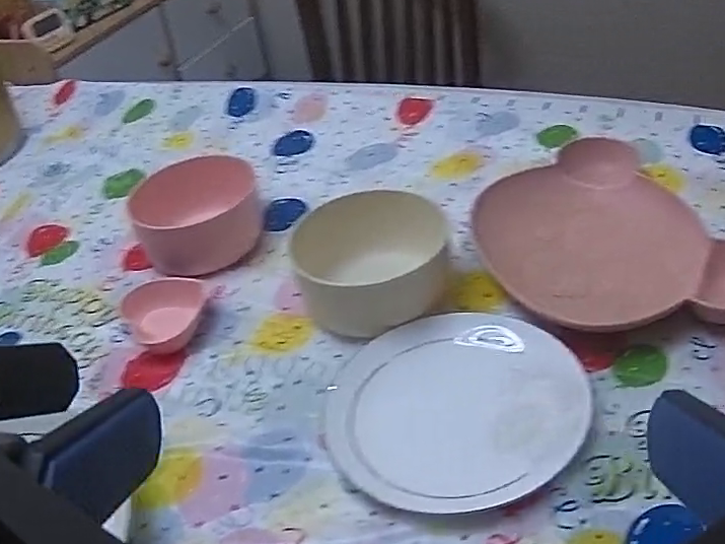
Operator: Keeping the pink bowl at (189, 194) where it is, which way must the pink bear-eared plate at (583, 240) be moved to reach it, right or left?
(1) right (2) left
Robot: 2
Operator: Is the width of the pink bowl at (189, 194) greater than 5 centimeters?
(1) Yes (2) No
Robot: 1
